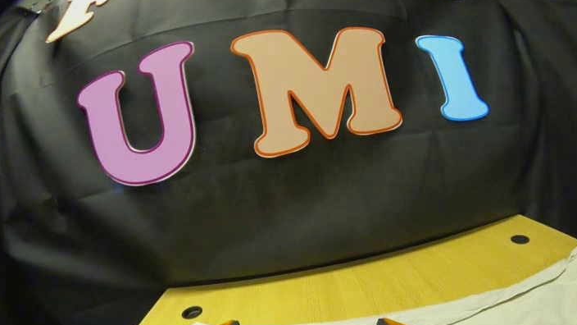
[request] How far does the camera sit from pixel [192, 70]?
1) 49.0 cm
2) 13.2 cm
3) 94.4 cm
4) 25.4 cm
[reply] 1
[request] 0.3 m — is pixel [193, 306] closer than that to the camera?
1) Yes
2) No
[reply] 2
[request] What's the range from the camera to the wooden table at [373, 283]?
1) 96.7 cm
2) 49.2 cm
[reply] 2
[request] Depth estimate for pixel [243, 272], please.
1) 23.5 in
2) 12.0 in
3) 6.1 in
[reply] 1
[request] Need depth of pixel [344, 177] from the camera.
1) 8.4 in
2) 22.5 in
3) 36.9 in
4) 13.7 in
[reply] 2
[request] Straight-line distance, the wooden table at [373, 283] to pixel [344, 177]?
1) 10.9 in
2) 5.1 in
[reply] 1
